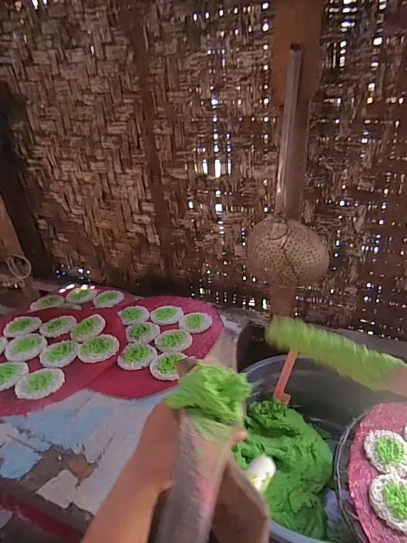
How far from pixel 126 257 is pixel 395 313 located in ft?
2.801

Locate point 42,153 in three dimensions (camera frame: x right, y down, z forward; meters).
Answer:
(-0.499, -0.363, 1.160)

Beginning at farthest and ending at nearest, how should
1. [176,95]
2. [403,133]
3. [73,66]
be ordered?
[73,66] → [176,95] → [403,133]

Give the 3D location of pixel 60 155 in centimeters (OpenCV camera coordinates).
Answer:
(-43.5, -35.2, 113.6)

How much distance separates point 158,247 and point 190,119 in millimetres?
394

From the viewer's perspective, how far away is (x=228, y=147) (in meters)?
0.872

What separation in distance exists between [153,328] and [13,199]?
0.780m

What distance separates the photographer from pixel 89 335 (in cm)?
76.7

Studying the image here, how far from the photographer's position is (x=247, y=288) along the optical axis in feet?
3.391

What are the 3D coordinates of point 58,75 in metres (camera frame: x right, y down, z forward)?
(-0.389, -0.526, 1.022)

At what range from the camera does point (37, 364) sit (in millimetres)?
723

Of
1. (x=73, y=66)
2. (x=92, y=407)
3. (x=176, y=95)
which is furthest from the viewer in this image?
(x=73, y=66)

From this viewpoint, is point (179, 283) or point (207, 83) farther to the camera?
point (179, 283)

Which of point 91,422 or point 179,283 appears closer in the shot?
point 91,422

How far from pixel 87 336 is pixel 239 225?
0.483 metres

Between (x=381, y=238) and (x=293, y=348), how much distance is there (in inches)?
26.80

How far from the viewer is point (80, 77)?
3.269 feet

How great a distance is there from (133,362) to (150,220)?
51.9 centimetres

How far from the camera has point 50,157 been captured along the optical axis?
115.6cm

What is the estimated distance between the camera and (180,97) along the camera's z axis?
88.7 cm

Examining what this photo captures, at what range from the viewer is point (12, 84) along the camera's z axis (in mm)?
1102

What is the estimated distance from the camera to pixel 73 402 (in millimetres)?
612

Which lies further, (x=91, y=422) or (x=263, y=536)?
(x=91, y=422)
